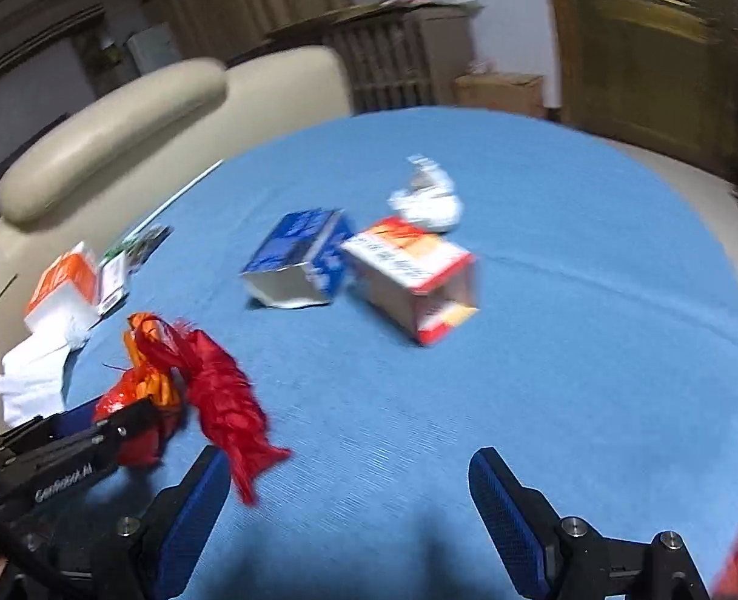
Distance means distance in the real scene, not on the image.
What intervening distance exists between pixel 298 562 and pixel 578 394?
0.589ft

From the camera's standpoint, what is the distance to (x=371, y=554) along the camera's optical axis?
14.9 centimetres

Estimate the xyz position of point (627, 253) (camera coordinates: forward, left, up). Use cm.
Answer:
(26.3, -22.2, 4.7)

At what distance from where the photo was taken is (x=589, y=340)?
0.213 metres

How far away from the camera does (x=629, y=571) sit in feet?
0.167

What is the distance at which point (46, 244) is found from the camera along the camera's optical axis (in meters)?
0.469

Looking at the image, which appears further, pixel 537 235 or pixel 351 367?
pixel 537 235

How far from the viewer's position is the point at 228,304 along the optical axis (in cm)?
31.9

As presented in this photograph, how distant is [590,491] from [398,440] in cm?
11.0

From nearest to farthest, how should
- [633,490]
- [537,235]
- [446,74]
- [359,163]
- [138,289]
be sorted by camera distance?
[633,490], [537,235], [138,289], [359,163], [446,74]

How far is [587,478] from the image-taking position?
0.151 meters

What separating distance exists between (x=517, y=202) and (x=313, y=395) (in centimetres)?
27.0

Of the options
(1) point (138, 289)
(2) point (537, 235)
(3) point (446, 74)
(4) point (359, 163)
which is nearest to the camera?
(2) point (537, 235)

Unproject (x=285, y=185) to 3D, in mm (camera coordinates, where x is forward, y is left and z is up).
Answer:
(493, 112, 161)

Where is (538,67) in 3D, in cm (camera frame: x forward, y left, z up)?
(187.4, -108.7, 151.9)

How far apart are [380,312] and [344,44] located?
2.197 metres

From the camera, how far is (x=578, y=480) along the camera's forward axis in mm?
152

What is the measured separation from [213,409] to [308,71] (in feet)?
2.939

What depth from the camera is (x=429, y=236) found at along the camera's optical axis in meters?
0.246

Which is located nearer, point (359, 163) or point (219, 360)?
point (219, 360)

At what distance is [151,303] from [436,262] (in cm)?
31.1

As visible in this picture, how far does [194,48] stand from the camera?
3110 millimetres

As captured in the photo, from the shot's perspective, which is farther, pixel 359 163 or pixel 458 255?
pixel 359 163
